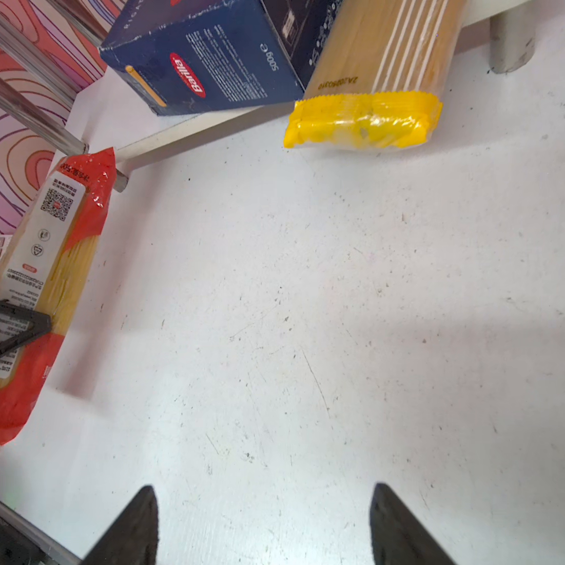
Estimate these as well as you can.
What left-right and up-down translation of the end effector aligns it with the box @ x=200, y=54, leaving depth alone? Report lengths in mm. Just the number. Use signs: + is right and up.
[-39, 129]
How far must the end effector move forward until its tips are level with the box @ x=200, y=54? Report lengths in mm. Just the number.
246
